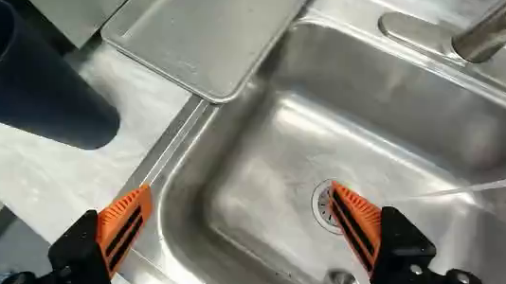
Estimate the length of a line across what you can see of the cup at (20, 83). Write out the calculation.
Actual span ≈ 8.1 cm
Edges: (6, 124), (38, 34)
Span in pixels = sqrt((38 - 6)^2 + (124 - 34)^2) = 96 px
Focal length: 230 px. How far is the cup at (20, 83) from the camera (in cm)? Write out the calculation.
Depth = focal length * actual span / span in pixels = 230 * 8.1 / 96 = 19.4 cm
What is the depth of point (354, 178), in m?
0.491
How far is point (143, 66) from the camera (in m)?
0.343
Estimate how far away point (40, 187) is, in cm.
28.7
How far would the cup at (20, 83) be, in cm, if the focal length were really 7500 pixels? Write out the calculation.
Depth = focal length * actual span / span in pixels = 7500 * 8.1 / 96 = 632.8 cm
